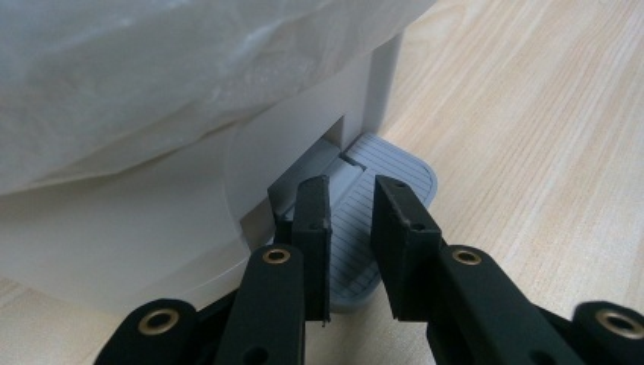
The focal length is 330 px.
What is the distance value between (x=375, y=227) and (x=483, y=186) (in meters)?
0.07

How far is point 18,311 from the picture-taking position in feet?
0.37

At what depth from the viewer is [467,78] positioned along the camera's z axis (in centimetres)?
18.1

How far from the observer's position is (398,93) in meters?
0.17

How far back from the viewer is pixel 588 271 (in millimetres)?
114

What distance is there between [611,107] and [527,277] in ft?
0.37

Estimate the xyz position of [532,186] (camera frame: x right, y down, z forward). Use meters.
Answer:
(0.087, 0.001, 0.136)

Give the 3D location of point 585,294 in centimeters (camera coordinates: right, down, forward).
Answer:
(8.8, 3.7, 11.0)

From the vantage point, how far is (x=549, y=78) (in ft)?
0.59

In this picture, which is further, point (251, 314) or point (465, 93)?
point (465, 93)

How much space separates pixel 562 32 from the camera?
20.5cm

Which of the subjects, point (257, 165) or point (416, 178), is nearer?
point (257, 165)

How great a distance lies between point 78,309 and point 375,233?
104 mm

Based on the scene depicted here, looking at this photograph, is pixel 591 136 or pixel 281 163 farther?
pixel 591 136

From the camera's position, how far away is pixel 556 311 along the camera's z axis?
0.10 m

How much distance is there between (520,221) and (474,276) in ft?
0.27

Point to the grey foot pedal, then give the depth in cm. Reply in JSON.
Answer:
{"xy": [351, 241], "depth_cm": 9.8}

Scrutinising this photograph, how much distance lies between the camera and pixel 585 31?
20.6cm
